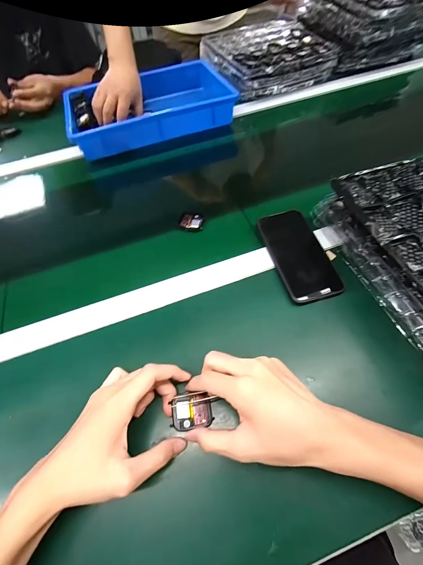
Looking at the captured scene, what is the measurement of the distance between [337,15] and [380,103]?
29.4 cm

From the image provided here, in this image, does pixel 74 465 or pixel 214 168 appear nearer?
pixel 74 465

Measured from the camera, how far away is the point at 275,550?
0.237 m

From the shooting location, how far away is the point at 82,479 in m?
0.231

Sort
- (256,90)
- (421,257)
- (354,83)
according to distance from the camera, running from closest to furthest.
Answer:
1. (421,257)
2. (256,90)
3. (354,83)

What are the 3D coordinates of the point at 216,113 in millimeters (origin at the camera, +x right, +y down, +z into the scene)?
(11, -379, 586)

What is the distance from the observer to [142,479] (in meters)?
0.241

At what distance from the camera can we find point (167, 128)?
58.4 cm

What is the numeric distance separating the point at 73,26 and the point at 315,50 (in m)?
0.727

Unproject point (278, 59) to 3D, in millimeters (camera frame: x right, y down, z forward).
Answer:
(164, -543, 634)

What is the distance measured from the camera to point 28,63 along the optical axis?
784 mm

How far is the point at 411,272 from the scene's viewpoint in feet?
0.941

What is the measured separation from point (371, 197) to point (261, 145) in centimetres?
86.5

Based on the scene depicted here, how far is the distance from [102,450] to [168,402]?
0.077 metres

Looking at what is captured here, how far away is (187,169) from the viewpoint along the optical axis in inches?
46.52

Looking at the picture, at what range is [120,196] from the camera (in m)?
1.271

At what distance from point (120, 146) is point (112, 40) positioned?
0.217 meters

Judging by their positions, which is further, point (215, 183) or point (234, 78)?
point (215, 183)

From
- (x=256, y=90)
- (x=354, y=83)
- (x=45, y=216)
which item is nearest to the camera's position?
(x=256, y=90)

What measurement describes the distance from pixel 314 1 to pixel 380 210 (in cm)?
80.4

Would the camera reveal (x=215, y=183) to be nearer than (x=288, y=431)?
No

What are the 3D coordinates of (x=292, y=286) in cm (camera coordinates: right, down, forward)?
(11.4, 0.5, 36.9)

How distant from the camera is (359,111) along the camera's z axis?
33.81 inches
